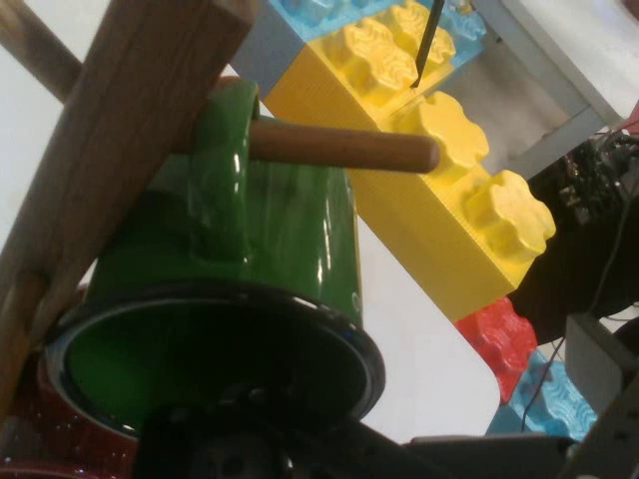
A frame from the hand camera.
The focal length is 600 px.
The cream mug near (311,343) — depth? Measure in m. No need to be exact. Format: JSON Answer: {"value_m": null}
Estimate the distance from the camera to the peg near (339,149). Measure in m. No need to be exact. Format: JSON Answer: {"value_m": 0.14}
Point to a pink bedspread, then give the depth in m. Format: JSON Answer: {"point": null, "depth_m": null}
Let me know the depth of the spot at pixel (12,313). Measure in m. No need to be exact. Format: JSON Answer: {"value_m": 0.16}
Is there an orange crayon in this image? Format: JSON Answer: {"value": false}
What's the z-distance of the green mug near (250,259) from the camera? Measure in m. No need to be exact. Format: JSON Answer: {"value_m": 0.14}
